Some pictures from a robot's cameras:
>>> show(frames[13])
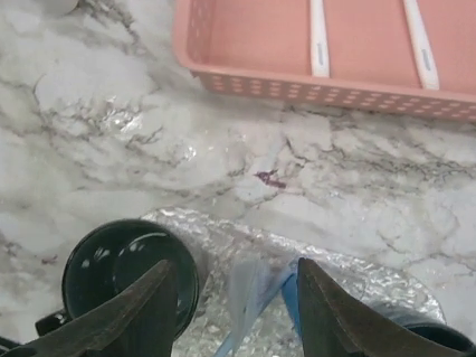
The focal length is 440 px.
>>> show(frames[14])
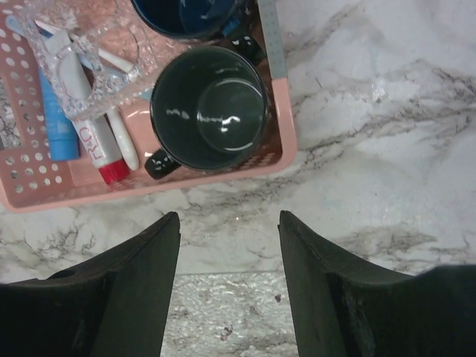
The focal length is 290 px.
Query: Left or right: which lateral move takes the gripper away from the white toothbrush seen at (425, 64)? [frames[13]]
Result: left
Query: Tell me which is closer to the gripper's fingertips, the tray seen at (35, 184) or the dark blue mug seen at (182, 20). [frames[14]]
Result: the dark blue mug
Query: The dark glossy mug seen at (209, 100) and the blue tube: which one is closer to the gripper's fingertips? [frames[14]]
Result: the dark glossy mug
